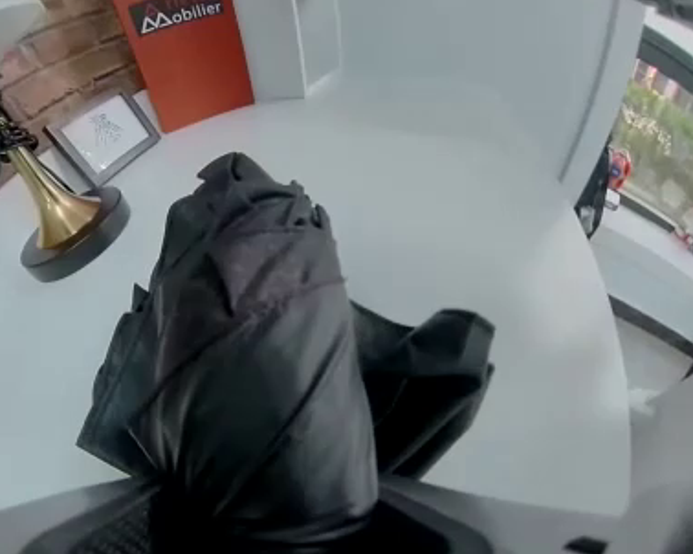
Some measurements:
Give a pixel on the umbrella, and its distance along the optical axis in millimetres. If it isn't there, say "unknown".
(252, 364), 72mm
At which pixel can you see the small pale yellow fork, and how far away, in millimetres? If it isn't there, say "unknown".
unknown
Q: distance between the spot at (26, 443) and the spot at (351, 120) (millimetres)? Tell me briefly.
I get 514mm.
